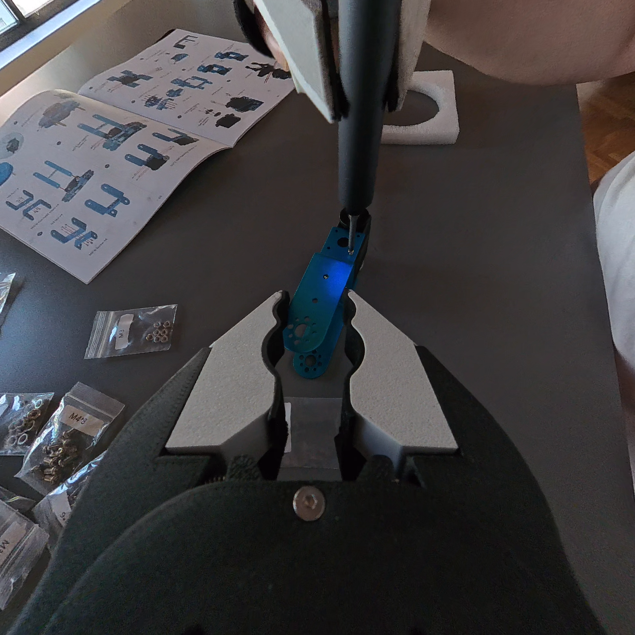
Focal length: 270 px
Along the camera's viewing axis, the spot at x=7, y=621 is 0.141m out.
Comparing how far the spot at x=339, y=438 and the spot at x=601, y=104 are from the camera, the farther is the spot at x=601, y=104.
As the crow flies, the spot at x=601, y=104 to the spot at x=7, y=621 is 3.182m.
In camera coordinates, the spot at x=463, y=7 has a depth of 0.197m.
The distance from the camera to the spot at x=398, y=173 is 0.266m.
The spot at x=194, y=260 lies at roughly 0.237m from the camera.
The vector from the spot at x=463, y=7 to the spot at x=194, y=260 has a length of 0.284m.
